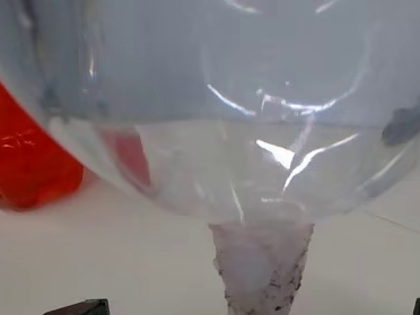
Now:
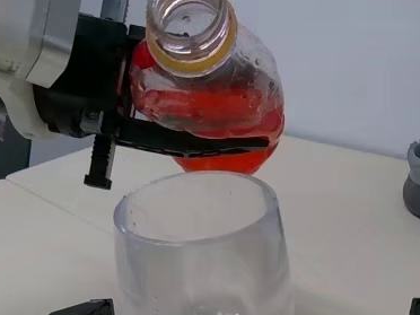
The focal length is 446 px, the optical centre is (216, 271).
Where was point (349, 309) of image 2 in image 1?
out of view
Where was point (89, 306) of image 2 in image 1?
on the gripper
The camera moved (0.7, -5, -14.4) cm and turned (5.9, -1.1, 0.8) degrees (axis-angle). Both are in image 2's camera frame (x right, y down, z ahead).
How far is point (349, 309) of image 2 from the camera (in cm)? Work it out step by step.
Match in image 1: out of view, so can't triangulate
Depth by eye ≈ 35.9 cm
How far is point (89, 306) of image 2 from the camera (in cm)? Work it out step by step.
Match in image 1: it moves with the camera, so can't triangulate
Depth by eye ≈ 9.5 cm
